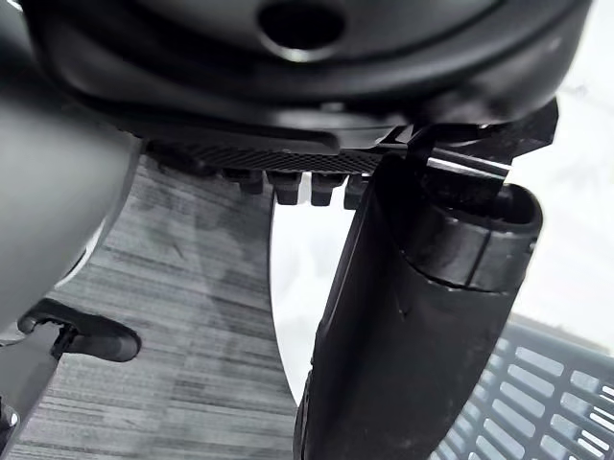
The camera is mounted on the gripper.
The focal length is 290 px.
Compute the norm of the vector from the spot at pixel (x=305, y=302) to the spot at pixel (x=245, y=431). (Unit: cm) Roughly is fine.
Looks like 64 cm.
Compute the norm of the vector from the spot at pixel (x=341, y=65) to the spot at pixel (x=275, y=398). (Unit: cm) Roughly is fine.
Looks like 81 cm.
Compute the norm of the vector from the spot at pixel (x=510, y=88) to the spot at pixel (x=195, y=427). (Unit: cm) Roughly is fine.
Looks like 86 cm.
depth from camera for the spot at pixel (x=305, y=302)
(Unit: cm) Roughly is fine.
The spot at pixel (x=305, y=302) sits about 28 cm away.
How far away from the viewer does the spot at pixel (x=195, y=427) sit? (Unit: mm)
691 mm from the camera.
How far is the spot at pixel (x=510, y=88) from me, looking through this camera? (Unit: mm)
It's about 45 mm away.
